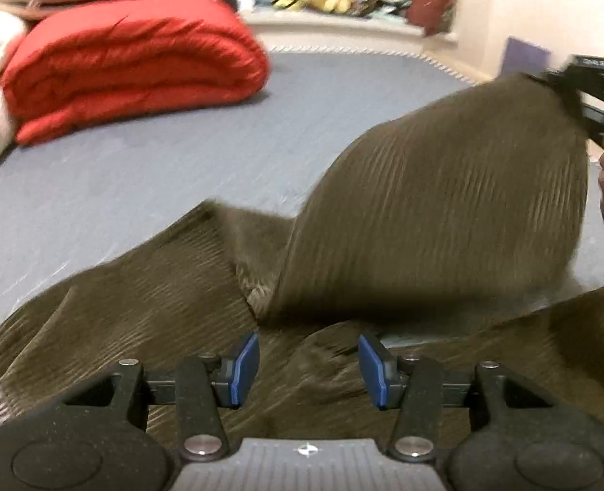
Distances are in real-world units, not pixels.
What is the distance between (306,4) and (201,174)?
1313 mm

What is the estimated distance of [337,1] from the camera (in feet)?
4.42

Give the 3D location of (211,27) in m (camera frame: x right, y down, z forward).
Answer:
(-0.177, -0.425, 0.609)

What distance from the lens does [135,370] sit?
0.09m

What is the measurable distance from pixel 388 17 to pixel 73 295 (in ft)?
5.54

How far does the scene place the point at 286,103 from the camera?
790 mm

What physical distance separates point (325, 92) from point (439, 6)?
986 mm

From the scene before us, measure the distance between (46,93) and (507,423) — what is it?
0.84m

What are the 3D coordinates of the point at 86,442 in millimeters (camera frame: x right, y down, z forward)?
(-43, 39, 56)

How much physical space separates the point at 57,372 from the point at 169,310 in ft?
0.38

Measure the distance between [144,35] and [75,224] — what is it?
0.39 meters

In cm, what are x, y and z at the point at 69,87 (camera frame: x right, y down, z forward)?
(-47.2, -32.6, 58.6)

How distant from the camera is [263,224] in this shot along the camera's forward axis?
1.290ft

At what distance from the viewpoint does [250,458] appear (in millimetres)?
59

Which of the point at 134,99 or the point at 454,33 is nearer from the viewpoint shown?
the point at 134,99

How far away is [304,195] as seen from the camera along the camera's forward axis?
0.50 meters

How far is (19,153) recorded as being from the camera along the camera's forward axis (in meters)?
0.59

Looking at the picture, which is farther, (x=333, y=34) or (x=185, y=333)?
(x=333, y=34)

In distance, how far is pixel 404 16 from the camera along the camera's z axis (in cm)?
145.9

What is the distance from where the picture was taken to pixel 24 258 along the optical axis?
36.8cm

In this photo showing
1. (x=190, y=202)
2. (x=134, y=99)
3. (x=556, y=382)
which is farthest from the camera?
(x=134, y=99)

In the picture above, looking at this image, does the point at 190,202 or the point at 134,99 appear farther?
the point at 134,99

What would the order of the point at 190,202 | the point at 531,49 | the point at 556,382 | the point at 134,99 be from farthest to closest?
the point at 531,49, the point at 134,99, the point at 190,202, the point at 556,382
